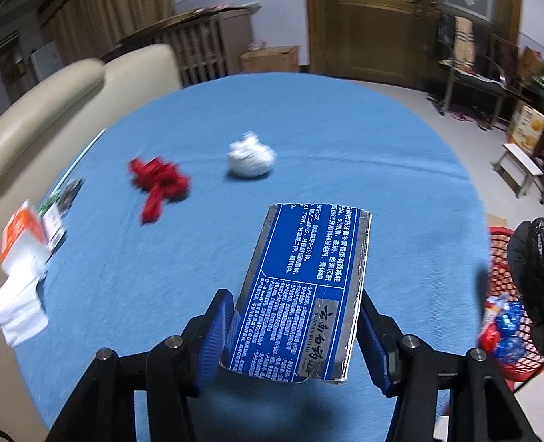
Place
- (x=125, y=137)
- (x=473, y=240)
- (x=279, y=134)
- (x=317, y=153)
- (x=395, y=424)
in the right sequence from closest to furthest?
(x=395, y=424) < (x=473, y=240) < (x=317, y=153) < (x=279, y=134) < (x=125, y=137)

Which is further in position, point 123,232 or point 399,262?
point 123,232

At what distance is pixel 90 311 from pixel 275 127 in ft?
1.255

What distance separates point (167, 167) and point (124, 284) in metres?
0.160

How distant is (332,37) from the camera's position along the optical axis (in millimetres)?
1878

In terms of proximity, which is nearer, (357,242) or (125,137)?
(357,242)

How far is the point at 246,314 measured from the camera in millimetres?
104

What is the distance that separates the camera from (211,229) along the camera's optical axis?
26.5 cm

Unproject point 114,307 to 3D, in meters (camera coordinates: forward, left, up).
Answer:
(0.215, 0.172, -0.091)

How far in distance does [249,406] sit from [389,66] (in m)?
2.758

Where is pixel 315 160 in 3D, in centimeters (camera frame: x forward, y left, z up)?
(32.1, -5.7, 8.1)

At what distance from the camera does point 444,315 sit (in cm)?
16.7

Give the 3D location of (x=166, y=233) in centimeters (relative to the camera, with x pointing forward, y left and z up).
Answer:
(27.1, 12.4, -1.4)

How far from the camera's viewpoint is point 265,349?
0.302 ft

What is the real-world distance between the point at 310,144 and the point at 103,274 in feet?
1.091

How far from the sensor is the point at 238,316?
4.09 inches

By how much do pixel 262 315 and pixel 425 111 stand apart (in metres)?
2.236

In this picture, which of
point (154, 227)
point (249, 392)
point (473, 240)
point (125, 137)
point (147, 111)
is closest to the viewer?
point (249, 392)

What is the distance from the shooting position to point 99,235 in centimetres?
28.8

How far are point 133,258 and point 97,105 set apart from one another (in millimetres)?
605

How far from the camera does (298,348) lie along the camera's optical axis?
0.294 feet

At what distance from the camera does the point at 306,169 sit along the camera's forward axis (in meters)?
0.310

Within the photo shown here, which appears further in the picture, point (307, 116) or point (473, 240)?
point (307, 116)
